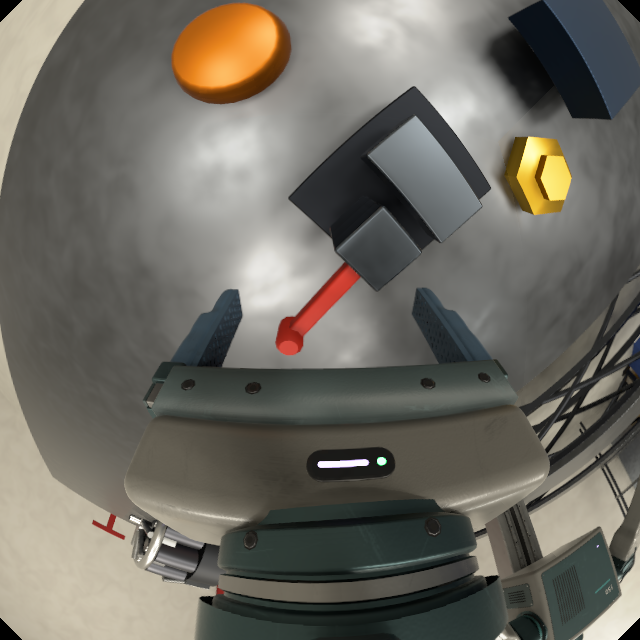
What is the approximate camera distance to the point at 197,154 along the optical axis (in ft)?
0.649

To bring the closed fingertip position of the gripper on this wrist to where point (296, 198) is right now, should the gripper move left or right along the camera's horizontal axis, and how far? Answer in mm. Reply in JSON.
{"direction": "left", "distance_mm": 23}

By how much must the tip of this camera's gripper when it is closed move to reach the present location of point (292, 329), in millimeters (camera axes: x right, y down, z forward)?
(-23, 18, 2)

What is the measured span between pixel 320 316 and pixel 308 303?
0.036 ft

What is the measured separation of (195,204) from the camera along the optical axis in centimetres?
22.5

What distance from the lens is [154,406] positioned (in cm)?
6.2

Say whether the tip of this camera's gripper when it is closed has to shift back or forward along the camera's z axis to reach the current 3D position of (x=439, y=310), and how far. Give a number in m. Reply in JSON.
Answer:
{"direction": "back", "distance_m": 0.031}

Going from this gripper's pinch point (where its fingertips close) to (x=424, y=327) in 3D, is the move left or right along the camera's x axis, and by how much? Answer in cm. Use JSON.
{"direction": "right", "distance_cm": 5.6}

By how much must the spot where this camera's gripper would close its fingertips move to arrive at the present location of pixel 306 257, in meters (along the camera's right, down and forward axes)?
(-0.019, -0.051, 0.096)

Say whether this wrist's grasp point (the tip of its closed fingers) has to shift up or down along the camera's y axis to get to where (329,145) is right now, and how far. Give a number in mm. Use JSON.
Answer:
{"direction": "up", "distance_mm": 145}

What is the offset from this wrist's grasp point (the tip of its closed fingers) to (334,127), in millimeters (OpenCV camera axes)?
(8, -160, 28)

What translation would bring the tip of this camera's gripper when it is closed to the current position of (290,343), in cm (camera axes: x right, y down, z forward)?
(-2.3, 2.6, -0.2)

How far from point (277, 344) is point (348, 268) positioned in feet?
0.211

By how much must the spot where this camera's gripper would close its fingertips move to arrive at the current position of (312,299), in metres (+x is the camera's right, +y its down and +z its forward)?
(-0.010, -0.001, -0.003)

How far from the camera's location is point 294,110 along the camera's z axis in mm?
181

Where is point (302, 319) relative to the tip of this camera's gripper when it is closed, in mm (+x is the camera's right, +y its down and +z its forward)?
(-16, 11, -2)

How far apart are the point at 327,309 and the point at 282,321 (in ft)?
0.118

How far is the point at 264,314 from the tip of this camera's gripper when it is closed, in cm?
14.7

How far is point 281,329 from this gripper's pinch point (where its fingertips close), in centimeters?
3.5

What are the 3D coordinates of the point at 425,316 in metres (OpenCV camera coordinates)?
(0.061, -0.002, 0.144)
